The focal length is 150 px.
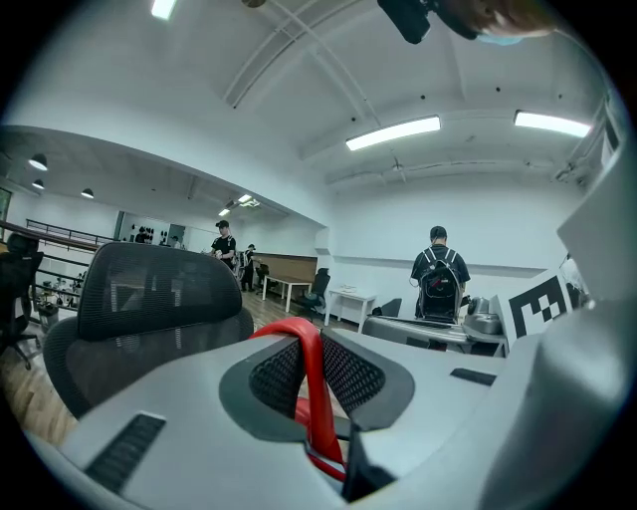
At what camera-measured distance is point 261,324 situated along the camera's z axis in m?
2.51

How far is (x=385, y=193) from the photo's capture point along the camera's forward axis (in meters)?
2.85

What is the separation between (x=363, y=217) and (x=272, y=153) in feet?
7.24

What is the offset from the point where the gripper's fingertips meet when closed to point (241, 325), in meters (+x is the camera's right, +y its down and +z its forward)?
(-0.237, 0.162, 0.304)

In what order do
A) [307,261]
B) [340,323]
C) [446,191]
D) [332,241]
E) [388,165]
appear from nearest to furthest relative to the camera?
[446,191] < [388,165] < [340,323] < [332,241] < [307,261]

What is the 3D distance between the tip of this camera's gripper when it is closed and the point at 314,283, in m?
3.54

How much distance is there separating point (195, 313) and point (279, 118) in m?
2.96

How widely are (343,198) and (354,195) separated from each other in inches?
11.66

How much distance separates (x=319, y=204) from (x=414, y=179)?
205.2 centimetres

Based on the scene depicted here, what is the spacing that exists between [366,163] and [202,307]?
134.08 inches

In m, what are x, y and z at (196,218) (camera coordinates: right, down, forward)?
(-4.236, -1.331, 4.457)

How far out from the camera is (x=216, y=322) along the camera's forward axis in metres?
0.34

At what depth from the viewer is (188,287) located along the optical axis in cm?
26.7

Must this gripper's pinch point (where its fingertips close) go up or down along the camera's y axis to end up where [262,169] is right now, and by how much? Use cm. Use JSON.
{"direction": "up", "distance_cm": 144.7}

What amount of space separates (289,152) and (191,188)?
12.809 ft

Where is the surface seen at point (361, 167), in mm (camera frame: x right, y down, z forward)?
(978, -1859, 2823)

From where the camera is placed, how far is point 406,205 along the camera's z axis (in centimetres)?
256.1

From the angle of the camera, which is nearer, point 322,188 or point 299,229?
point 322,188

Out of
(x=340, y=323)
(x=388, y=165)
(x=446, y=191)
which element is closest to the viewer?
(x=446, y=191)

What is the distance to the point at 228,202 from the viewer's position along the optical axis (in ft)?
16.10

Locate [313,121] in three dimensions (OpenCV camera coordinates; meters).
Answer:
(-0.038, -2.215, 1.970)

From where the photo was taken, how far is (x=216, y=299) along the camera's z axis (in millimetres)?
318

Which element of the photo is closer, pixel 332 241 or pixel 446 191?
pixel 446 191

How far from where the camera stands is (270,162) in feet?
7.40

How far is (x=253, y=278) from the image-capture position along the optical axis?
5.33 metres

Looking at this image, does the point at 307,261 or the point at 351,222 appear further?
the point at 307,261

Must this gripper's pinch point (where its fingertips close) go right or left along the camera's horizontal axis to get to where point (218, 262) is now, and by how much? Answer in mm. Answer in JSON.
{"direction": "left", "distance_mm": 255}
